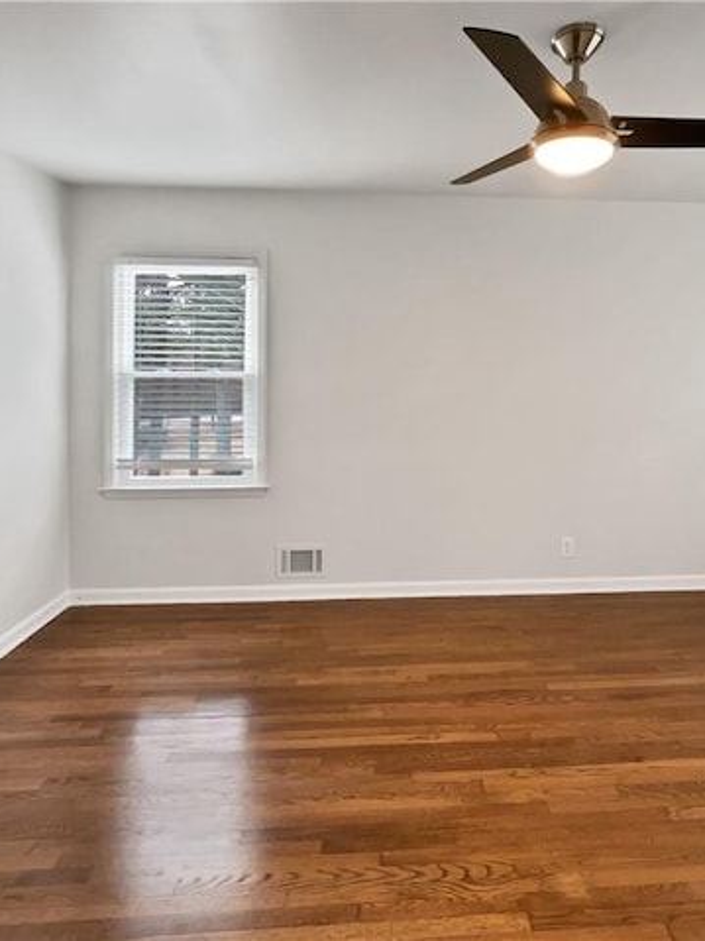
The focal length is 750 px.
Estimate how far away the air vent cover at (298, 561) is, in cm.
458.6
